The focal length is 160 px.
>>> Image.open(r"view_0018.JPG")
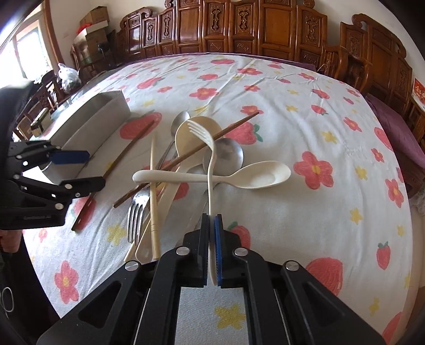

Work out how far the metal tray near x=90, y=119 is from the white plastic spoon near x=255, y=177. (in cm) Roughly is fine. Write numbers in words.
Twenty-six centimetres.
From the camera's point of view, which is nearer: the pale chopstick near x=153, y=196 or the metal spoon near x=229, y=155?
The pale chopstick.
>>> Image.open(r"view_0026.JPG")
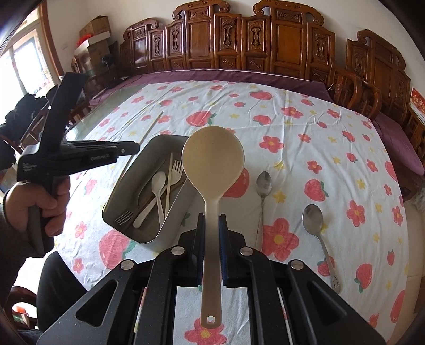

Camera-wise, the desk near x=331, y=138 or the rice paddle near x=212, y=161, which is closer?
The rice paddle.
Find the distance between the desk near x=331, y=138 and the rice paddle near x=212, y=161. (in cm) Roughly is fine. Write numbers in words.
Forty centimetres.
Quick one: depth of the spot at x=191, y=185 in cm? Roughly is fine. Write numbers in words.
Twenty-six centimetres.
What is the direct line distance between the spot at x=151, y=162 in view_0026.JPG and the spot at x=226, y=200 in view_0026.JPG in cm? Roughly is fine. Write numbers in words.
Eighteen centimetres.
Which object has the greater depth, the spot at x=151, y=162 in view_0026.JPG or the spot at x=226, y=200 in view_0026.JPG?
The spot at x=151, y=162 in view_0026.JPG.
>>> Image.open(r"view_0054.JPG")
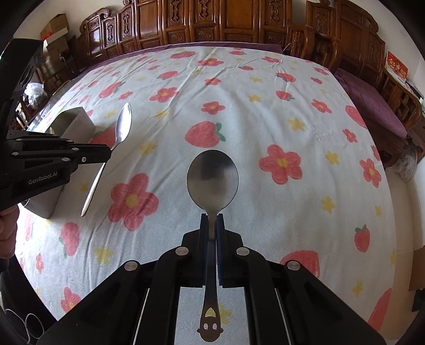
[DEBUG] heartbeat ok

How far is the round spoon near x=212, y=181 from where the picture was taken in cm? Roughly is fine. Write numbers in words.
Thirteen centimetres.
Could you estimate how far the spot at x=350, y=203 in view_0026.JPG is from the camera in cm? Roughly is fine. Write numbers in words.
Twenty-three centimetres.
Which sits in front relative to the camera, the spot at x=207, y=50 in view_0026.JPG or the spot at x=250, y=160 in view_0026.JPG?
The spot at x=250, y=160 in view_0026.JPG.
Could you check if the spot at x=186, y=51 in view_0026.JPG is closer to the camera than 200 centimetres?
Yes.
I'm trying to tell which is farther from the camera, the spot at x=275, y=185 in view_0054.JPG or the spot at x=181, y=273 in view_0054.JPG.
The spot at x=275, y=185 in view_0054.JPG.
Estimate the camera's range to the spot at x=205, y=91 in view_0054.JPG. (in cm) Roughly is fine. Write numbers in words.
Twenty-seven centimetres.
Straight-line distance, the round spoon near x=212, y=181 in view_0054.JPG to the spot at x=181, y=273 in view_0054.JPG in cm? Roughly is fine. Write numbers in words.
Eight centimetres.
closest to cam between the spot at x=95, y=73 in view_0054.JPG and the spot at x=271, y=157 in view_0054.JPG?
The spot at x=271, y=157 in view_0054.JPG.
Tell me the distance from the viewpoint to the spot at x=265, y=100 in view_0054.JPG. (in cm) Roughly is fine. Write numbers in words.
Twenty-five centimetres.
